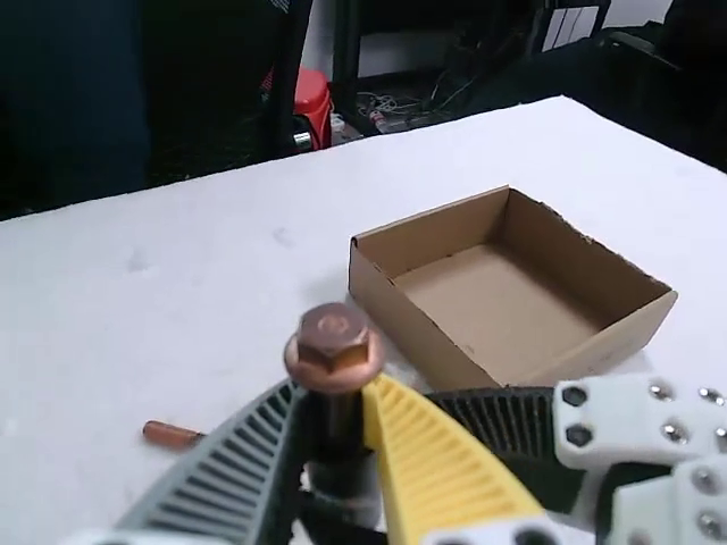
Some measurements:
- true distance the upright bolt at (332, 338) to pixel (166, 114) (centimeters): 64.9
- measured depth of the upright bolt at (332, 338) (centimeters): 10.3
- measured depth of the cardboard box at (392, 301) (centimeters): 33.4
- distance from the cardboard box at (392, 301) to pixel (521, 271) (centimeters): 11.9
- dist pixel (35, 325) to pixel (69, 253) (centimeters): 7.2
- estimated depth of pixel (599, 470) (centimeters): 11.4
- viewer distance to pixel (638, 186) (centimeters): 50.2
